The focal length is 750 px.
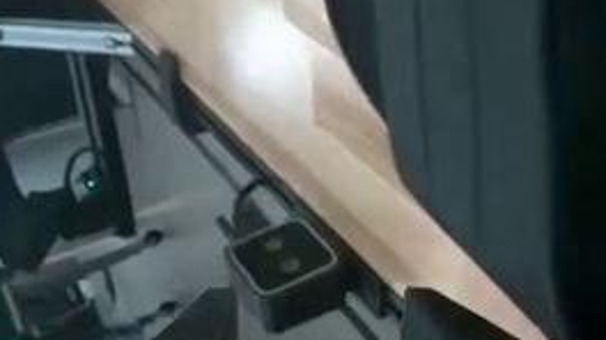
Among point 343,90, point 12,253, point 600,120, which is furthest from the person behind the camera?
point 12,253

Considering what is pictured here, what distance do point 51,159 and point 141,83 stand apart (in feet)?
0.75

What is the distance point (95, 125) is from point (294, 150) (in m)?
0.43

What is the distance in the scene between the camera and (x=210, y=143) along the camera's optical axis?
0.52m

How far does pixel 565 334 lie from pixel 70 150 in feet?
2.44

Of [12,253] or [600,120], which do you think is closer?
[600,120]

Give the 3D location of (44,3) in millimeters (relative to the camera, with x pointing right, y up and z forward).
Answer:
(-236, 152, 664)

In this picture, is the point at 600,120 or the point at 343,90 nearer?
the point at 600,120

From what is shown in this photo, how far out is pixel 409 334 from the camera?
0.10 meters

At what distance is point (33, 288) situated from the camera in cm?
79.9

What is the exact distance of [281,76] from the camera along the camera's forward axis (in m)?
0.38

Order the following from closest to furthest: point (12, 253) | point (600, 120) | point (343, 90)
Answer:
point (600, 120), point (343, 90), point (12, 253)

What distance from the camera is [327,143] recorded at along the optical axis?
0.36m

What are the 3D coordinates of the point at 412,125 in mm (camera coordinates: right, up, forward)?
(27, 11, 193)

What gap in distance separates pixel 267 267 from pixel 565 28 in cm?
24.4

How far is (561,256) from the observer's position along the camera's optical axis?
153 millimetres

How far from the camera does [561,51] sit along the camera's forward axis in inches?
5.26

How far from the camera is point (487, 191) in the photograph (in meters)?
0.16

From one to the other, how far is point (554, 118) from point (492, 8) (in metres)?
0.02

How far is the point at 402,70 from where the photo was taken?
0.19 m

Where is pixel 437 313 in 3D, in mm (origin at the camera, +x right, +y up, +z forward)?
(16, -18, 94)

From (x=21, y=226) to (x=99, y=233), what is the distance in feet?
0.28
